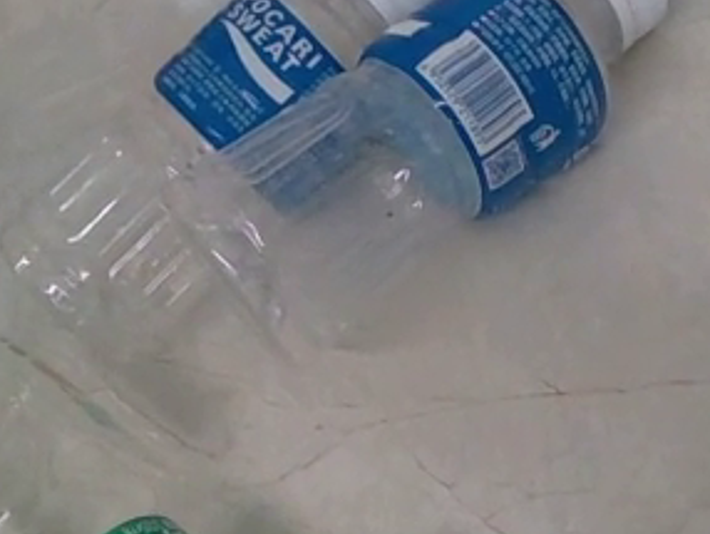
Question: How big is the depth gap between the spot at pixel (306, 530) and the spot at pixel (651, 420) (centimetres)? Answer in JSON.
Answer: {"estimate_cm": 3.7}

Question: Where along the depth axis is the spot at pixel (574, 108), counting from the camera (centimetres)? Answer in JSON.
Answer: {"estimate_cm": 26.4}

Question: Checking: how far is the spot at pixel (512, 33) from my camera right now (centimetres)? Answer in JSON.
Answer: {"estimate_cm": 25.7}

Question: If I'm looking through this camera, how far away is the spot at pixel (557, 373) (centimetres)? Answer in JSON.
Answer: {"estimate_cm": 26.6}

